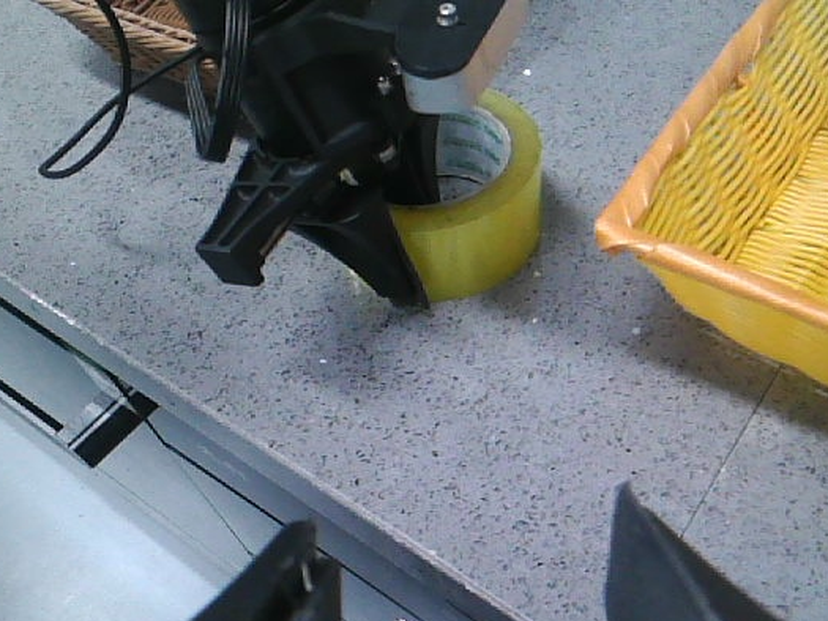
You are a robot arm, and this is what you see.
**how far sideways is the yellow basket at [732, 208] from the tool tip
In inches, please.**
Should be 4.8 in to the right.

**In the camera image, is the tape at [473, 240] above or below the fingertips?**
In the camera image, the tape at [473, 240] is above the fingertips.

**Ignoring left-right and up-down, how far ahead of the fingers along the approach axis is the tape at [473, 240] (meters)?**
0.251 m from the fingertips.

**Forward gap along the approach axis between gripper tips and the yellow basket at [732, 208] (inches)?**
Something like 10.3 in.

